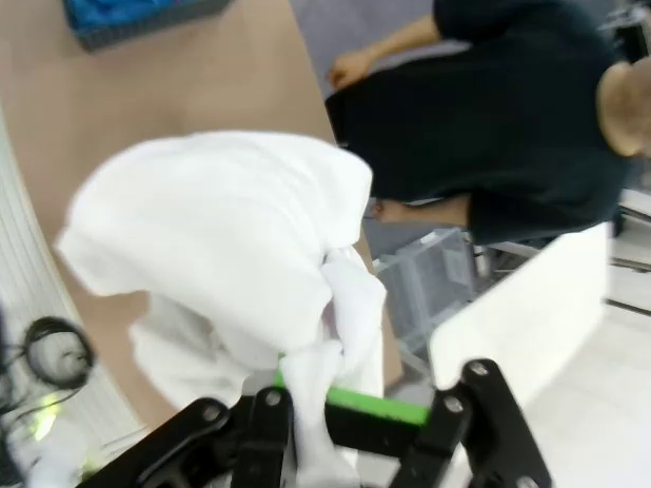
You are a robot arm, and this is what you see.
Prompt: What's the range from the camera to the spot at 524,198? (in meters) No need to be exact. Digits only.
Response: 0.63

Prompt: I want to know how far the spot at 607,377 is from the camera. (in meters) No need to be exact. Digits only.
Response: 1.64

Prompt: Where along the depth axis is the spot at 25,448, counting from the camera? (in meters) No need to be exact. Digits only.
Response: 0.58

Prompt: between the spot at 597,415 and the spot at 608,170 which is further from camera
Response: spot at 597,415

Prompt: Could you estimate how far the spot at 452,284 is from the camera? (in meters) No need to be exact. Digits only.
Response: 2.11

